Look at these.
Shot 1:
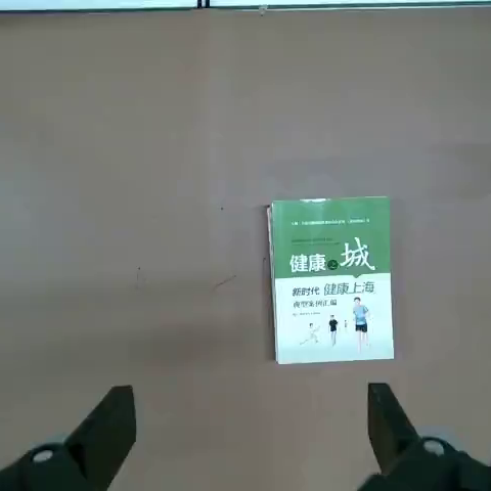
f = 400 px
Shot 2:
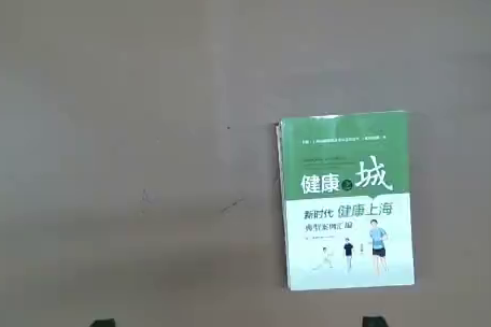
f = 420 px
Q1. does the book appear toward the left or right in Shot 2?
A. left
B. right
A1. B.

